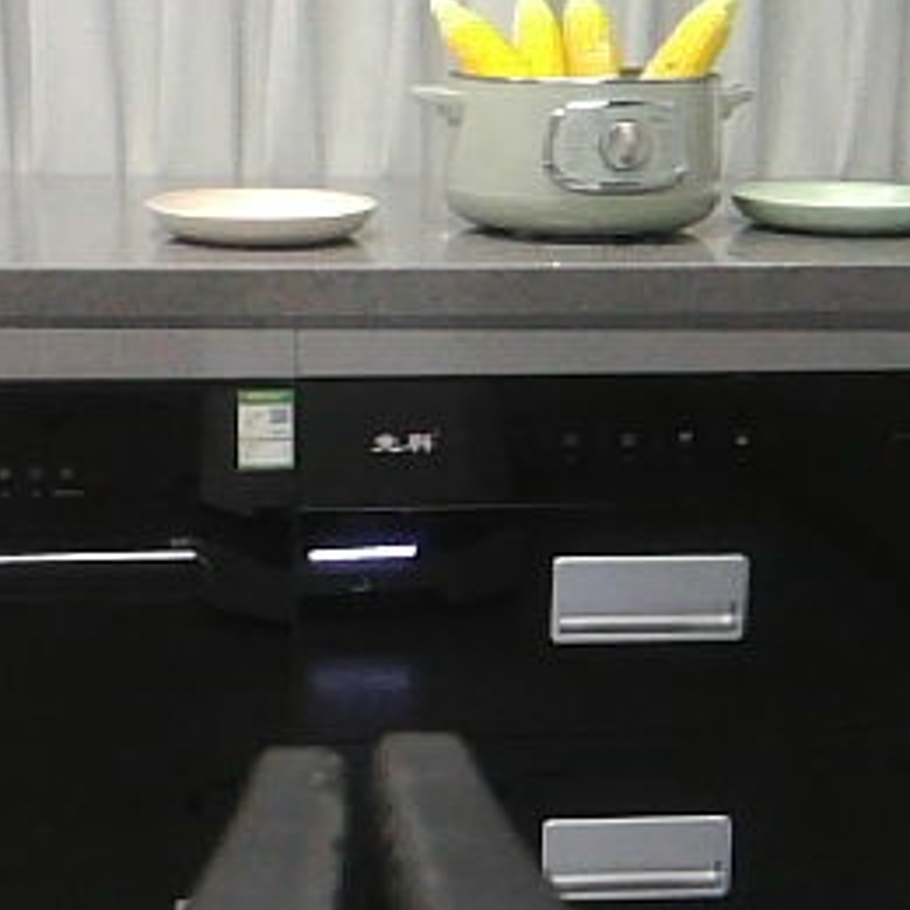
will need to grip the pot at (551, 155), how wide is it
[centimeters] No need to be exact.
13
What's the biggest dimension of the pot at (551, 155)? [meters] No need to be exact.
0.23
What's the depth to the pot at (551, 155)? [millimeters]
1412
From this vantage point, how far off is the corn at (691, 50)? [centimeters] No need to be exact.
149
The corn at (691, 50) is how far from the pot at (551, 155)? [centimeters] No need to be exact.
18
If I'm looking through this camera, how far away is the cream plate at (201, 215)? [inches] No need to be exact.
55
